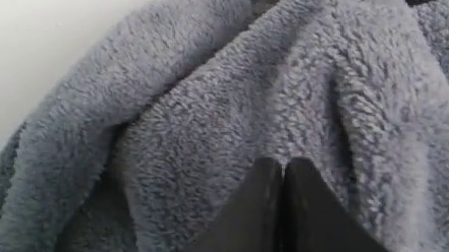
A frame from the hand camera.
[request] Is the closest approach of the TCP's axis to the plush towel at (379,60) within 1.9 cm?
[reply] No
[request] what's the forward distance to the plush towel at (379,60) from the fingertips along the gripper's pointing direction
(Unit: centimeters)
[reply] 3.7
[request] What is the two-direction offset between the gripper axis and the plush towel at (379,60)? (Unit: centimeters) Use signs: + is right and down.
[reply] (2.9, -2.8)
